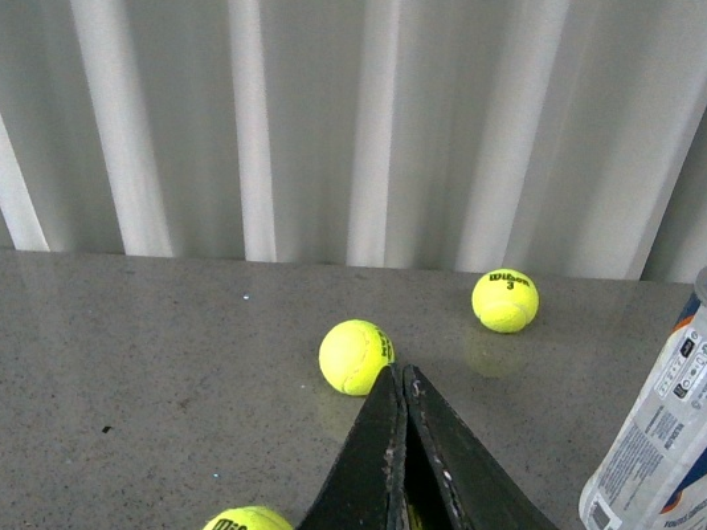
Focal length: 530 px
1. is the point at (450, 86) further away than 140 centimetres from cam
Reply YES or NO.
NO
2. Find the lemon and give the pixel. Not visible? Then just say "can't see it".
can't see it
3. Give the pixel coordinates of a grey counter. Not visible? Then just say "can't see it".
(80, 375)
